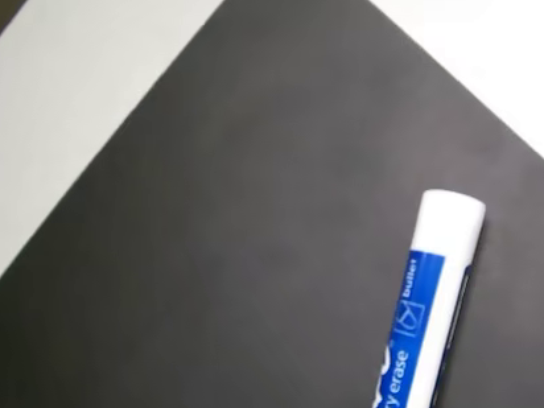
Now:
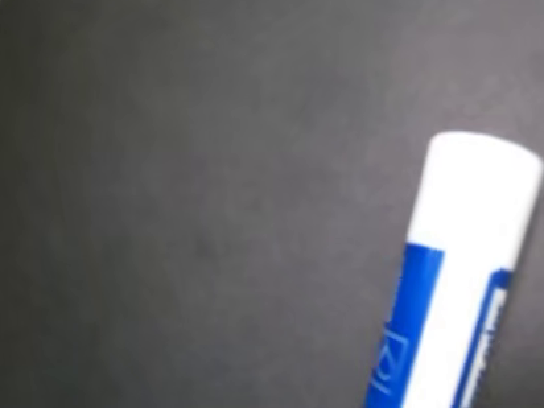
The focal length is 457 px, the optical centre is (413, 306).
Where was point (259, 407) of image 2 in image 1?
[321, 347]
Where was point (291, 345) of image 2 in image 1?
[341, 310]
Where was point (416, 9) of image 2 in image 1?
[413, 119]
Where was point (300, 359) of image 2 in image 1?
[346, 318]
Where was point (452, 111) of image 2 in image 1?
[433, 175]
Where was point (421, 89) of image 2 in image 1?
[416, 163]
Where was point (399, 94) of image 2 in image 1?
[403, 166]
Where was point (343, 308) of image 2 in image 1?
[372, 287]
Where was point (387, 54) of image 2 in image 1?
[397, 144]
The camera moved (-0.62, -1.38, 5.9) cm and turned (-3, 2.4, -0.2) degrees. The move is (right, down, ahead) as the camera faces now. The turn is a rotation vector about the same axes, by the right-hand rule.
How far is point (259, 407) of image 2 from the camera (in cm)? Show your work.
Same point in image 1: (321, 347)
Lens distortion: small
Without the rotation = (321, 347) rotated by (3, -2.4, 0.2) degrees = (301, 323)
Shift in y = 323 - 407 = -84 px
Pixels from centre = 323 - 306 = 17 px
Depth = (focal length × move down - pixels from centre × move ahead) / shift = (457 × (-1.38) - 17 × 5.9) / (-84) = (-630.66 - 100.3) / (-84) = -730.96 / (-84) = 8.7 cm
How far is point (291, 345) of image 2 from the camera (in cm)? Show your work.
Same point in image 1: (341, 310)
Lens distortion: small
Without the rotation = (341, 310) rotated by (3, -2.4, 0.2) degrees = (321, 286)
Shift in y = 286 - 345 = -59 px
Pixels from centre = 286 - 306 = -20 px
Depth = (focal length × move down - pixels from centre × move ahead) / shift = (457 × (-1.38) - (-20) × 5.9) / (-59) = (-630.66 - (-118)) / (-59) = -512.66 / (-59) = 8.7 cm
